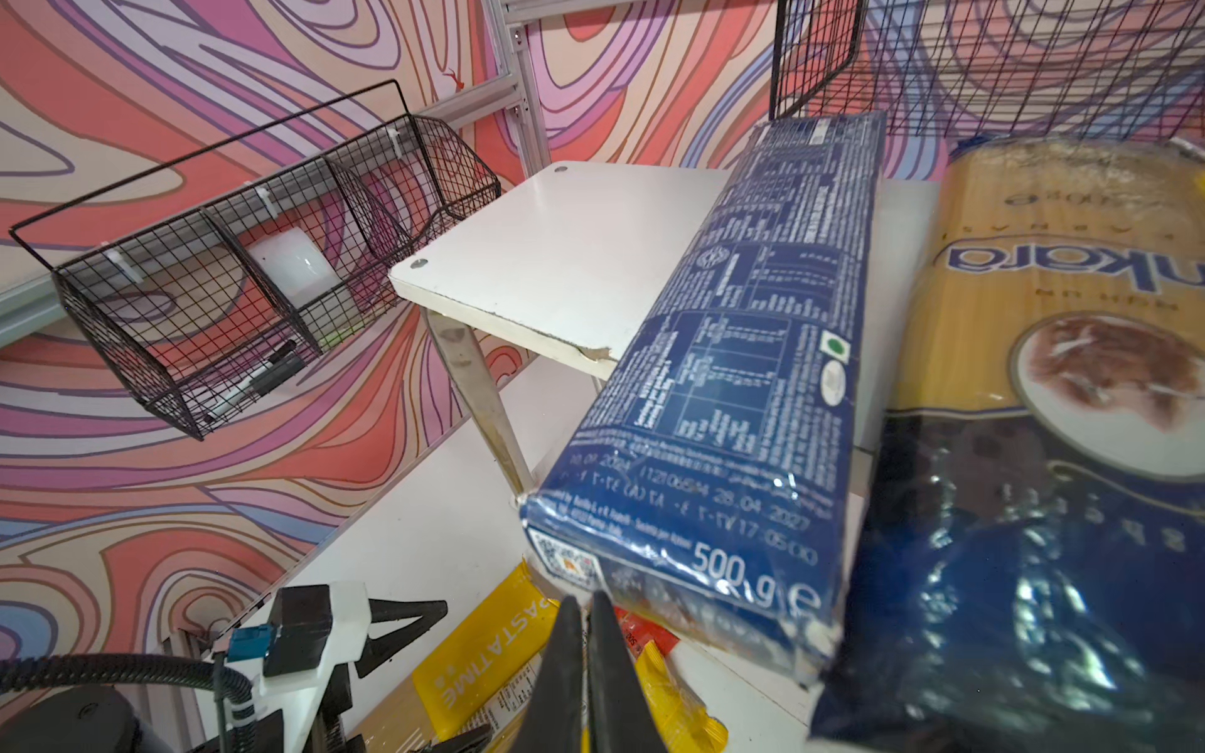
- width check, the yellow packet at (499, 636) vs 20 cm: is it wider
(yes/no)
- no
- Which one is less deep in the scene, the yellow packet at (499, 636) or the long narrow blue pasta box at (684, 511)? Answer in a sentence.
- In this photo, of the yellow packet at (499, 636) and the long narrow blue pasta box at (684, 511), the one closer to the camera is the long narrow blue pasta box.
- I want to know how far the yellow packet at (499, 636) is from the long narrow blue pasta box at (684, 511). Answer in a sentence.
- The 3D distance between the yellow packet at (499, 636) and the long narrow blue pasta box at (684, 511) comes to 41 cm.
